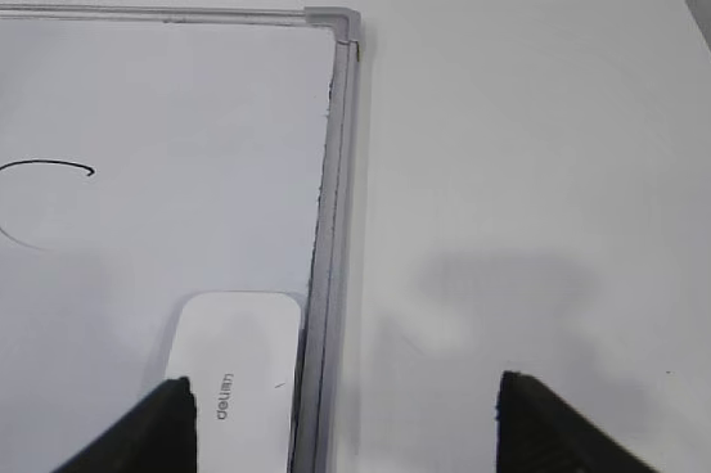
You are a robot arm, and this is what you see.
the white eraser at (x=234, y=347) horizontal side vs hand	left
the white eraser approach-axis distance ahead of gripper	16.6 centimeters
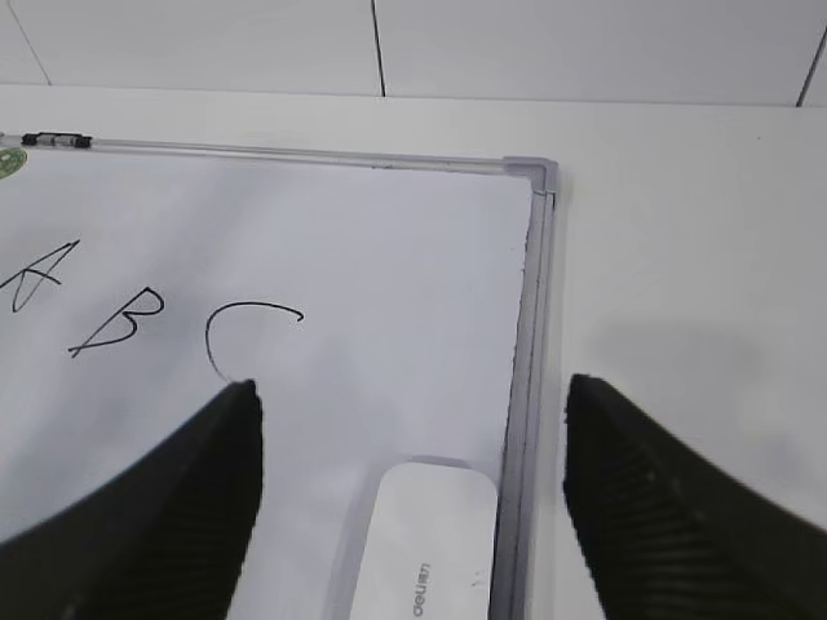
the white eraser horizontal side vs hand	right
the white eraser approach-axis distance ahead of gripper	12.3 centimeters
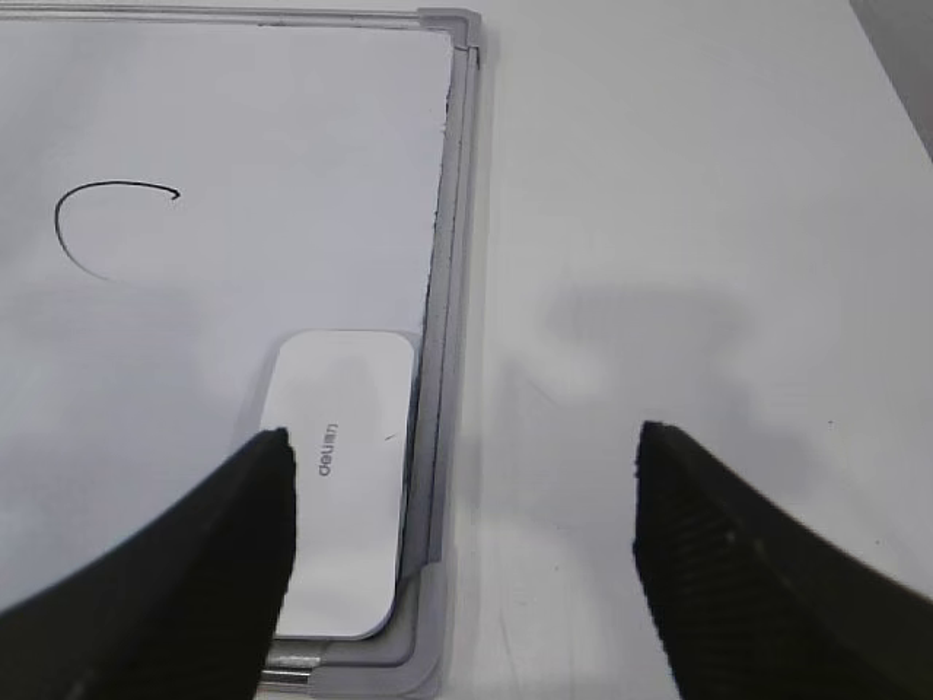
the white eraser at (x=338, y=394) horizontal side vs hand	left
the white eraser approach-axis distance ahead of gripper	16.6 centimeters
